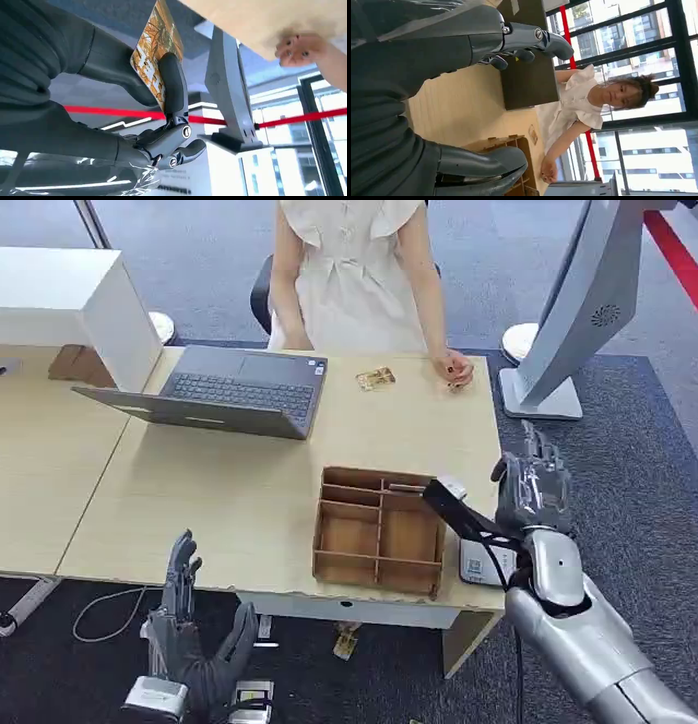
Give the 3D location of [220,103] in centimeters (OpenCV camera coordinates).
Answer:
(32.1, 2.9, 122.5)

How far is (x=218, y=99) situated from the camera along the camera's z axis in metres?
1.24

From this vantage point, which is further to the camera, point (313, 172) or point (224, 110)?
point (313, 172)

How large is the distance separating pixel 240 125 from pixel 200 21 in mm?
902

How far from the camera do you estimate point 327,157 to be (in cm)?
260.7

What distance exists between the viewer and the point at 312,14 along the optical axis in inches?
13.35

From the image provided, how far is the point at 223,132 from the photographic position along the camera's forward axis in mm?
1175

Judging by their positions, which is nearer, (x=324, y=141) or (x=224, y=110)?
(x=224, y=110)

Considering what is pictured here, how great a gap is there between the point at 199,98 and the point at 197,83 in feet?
1.60

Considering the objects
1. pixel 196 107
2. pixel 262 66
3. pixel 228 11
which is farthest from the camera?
pixel 196 107

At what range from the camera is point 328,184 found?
255.3cm

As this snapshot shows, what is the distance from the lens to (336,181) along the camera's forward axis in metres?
2.51

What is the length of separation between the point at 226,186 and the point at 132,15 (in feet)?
10.10

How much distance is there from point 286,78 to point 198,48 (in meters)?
2.03

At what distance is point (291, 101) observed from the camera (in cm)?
328.7

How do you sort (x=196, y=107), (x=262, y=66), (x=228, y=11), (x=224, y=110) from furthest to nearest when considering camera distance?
(x=196, y=107)
(x=262, y=66)
(x=224, y=110)
(x=228, y=11)

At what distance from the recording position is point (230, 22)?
34.4cm

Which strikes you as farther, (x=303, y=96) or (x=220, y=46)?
(x=303, y=96)

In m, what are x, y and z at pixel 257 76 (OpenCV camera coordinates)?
(1.334, -0.377, 2.813)

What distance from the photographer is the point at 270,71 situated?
2.68m

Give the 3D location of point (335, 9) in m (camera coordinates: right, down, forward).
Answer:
(0.306, -0.169, 0.333)

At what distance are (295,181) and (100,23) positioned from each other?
374.1cm

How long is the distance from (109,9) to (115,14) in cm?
5.7
